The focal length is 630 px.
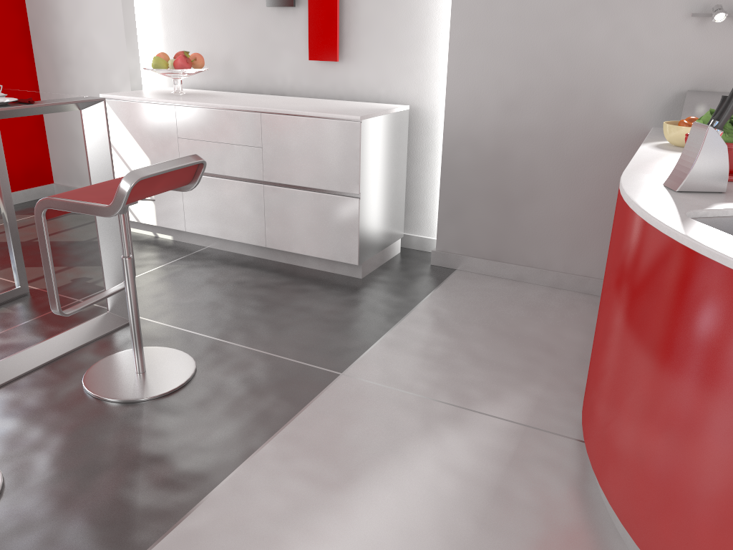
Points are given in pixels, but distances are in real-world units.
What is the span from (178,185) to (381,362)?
3.48 feet

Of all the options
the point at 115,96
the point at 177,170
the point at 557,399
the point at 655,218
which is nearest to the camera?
the point at 655,218

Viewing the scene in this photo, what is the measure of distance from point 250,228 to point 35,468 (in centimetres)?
197

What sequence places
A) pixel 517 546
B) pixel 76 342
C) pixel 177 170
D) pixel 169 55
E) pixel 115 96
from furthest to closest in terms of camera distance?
pixel 169 55
pixel 115 96
pixel 76 342
pixel 177 170
pixel 517 546

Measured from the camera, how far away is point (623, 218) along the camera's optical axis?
1.71 m

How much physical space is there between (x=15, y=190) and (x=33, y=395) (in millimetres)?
3027

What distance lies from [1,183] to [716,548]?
311 cm

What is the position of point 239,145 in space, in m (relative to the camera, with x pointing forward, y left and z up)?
(3.54, 0.71, 0.72)

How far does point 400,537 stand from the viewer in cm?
171

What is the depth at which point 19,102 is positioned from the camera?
234 centimetres

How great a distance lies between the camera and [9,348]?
8.74 ft

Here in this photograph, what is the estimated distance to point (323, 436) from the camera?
2.13 m

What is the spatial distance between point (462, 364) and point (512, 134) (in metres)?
1.34

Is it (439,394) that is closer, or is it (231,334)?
(439,394)

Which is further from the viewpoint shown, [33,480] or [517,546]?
[33,480]

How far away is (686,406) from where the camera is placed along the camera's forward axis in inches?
54.0

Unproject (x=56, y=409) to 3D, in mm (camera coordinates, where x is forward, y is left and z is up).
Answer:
(2250, 1100, -476)

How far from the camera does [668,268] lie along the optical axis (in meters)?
1.42

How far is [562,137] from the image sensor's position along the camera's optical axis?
3191 mm

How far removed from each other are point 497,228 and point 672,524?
7.25 feet

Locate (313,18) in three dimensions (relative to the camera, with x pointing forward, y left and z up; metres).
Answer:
(3.77, 0.32, 1.52)

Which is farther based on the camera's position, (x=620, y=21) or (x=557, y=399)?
(x=620, y=21)

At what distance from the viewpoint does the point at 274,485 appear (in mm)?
1897
